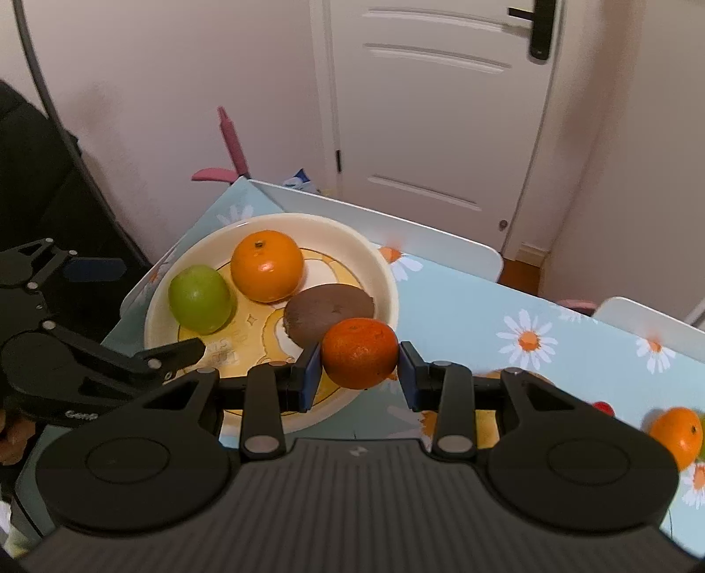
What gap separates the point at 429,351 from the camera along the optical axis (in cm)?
24.7

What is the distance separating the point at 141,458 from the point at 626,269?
2.379 feet

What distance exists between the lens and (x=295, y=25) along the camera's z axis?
0.883 meters

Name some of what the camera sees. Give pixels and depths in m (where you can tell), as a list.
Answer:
- kiwi [328, 308]: 0.224 m
- small tangerine [359, 352]: 0.127 m
- green apple [202, 297]: 0.231 m
- cream plate [388, 273]: 0.253 m
- small red fruit [602, 407]
- table [463, 308]: 0.269 m

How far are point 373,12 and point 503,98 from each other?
1.698 ft

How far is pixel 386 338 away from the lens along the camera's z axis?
13.3 cm

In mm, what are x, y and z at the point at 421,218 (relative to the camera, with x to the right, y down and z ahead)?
(288, -232, 1422)

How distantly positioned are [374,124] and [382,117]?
0.161 ft

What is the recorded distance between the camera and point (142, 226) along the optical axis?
0.692 metres

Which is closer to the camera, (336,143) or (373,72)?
(373,72)

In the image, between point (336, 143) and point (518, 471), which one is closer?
point (518, 471)

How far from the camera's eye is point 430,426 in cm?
20.8

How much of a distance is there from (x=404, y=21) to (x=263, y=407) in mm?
1148

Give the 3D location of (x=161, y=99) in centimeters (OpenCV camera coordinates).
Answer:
(-46.1, -40.7, 60.1)

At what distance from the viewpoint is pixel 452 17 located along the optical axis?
0.759m

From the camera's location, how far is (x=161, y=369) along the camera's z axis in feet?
0.467

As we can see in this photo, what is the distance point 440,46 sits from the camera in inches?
33.50

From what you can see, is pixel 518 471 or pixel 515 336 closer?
pixel 518 471
